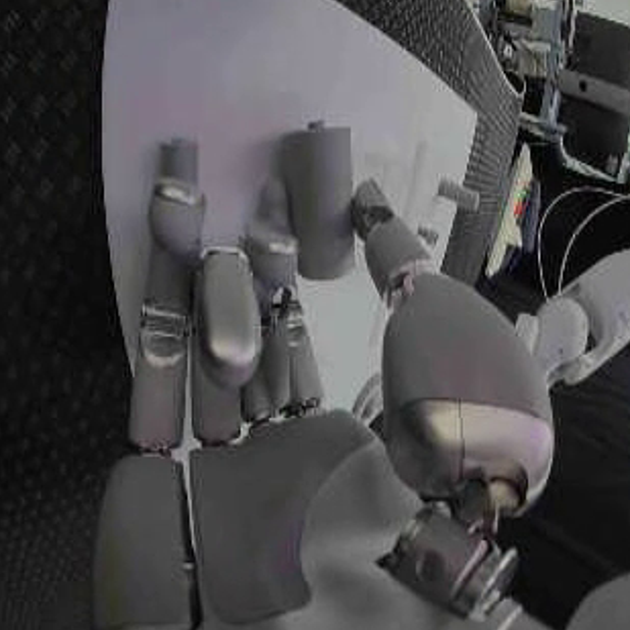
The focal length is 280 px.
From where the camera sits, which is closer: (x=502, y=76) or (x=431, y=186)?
(x=431, y=186)

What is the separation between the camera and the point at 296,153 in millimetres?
117

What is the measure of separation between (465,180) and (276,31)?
331 millimetres

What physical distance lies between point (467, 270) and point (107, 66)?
0.606m

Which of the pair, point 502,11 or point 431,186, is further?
point 502,11

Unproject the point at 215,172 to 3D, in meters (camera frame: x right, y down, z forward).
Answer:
(-0.045, -0.049, 0.109)

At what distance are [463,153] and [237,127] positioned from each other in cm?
29.8

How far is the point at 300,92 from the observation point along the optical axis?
117 mm

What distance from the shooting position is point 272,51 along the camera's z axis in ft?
0.319

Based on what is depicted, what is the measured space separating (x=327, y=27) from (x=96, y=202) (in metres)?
0.129

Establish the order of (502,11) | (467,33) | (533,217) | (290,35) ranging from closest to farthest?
(290,35), (467,33), (502,11), (533,217)

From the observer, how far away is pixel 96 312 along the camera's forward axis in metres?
0.099

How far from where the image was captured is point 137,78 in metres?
0.070

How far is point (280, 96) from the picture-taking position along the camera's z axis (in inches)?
4.37

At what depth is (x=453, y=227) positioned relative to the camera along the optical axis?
351mm

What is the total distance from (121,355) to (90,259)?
43mm

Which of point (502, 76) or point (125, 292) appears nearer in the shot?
point (125, 292)

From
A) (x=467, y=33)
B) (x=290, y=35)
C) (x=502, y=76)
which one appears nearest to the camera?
(x=290, y=35)

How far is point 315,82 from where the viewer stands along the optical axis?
11.9 cm

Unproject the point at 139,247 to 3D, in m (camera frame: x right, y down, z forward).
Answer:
(-0.074, -0.020, 0.100)

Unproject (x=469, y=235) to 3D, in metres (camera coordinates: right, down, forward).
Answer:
(0.284, -0.108, 0.438)

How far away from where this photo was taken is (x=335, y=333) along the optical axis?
230 mm

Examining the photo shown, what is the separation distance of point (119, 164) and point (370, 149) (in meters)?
0.149
